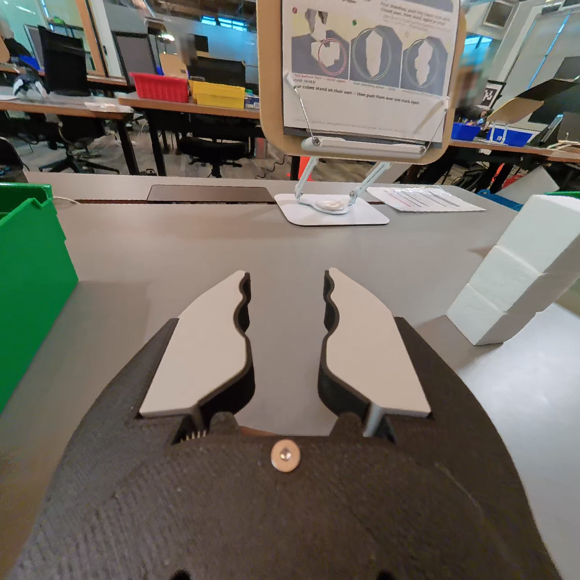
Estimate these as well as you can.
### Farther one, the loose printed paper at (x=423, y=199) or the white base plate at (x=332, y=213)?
The loose printed paper

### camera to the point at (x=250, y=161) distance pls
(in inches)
148.6 in

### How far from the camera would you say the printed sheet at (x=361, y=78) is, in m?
0.360 m

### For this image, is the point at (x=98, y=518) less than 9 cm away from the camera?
Yes

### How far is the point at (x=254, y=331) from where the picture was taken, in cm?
24.9 cm

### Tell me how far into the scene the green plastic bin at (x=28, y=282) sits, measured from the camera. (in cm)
19.1 cm

